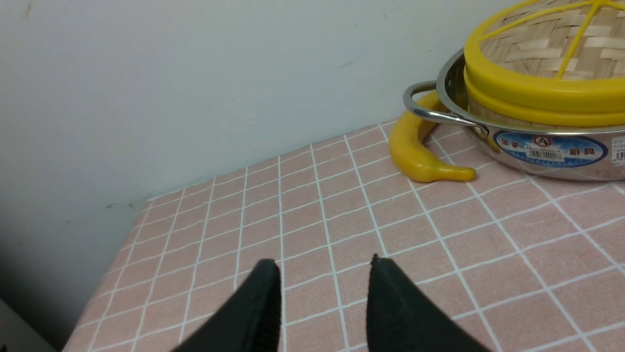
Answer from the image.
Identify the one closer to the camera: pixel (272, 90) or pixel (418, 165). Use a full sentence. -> For pixel (272, 90) versus pixel (418, 165), closer to the camera is pixel (418, 165).
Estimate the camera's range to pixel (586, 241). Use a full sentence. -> The z-distance from the camera to pixel (586, 241) is 32.2 cm.
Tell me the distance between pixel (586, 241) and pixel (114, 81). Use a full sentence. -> A string stretched from pixel (586, 241) to pixel (114, 81) would measure 50.6 cm.
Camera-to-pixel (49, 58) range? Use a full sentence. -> Pixel (49, 58) appears at a camera distance of 50.7 cm.
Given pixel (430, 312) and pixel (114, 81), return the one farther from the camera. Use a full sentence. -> As for pixel (430, 312) and pixel (114, 81), the farther away is pixel (114, 81).
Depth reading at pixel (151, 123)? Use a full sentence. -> In camera coordinates, pixel (151, 123) has a depth of 55.8 cm.
